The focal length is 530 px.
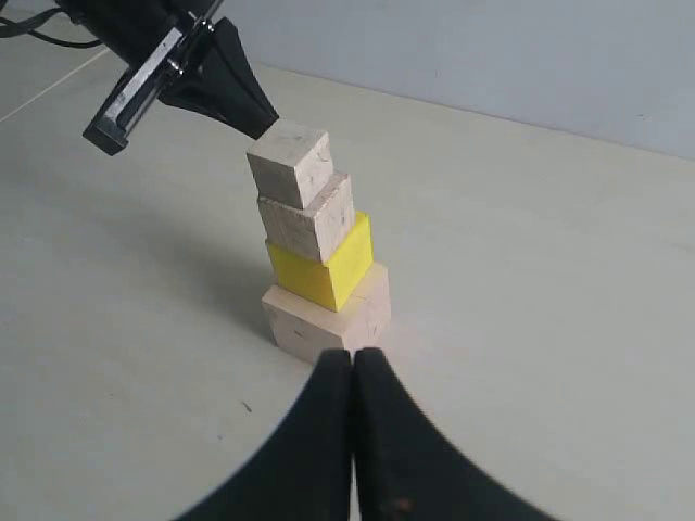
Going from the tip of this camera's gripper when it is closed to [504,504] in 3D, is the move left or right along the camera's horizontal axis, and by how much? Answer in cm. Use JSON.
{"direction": "right", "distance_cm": 1.7}

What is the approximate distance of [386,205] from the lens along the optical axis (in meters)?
0.636

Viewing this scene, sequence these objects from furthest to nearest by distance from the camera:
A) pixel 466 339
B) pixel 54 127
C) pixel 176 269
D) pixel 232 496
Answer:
1. pixel 54 127
2. pixel 176 269
3. pixel 466 339
4. pixel 232 496

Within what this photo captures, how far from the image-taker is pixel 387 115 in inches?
29.84

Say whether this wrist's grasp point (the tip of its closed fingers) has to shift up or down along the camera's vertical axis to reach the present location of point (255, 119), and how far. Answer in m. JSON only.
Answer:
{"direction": "up", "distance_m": 0.117}

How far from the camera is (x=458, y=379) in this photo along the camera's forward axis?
473 millimetres

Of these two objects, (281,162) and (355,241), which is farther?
(355,241)

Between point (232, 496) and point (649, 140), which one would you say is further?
point (649, 140)

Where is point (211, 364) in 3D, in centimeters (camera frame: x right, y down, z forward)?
(-13.0, 11.9, 51.7)

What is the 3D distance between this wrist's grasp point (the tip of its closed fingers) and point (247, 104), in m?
0.284

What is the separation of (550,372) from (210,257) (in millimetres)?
375

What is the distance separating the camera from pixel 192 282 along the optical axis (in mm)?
589

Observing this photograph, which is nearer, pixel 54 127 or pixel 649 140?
pixel 649 140

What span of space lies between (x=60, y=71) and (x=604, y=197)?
90.1 centimetres

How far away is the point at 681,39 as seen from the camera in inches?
21.33

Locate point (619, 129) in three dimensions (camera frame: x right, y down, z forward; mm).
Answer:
(327, -133, 645)

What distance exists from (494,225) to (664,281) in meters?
0.169

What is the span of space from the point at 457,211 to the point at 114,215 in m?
0.425

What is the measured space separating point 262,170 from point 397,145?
1.268 ft

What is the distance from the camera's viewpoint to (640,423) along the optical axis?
43.1 centimetres

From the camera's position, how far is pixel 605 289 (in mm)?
520

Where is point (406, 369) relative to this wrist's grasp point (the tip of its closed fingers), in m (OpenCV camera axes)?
(0.054, 0.083, 0.366)

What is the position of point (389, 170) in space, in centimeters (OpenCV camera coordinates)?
(5.5, -8.9, 67.7)

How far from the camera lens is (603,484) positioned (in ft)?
1.322

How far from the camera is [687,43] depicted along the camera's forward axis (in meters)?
0.542

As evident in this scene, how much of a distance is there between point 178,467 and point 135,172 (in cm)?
42.7

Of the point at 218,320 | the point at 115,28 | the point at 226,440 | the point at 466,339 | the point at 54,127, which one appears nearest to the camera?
the point at 115,28
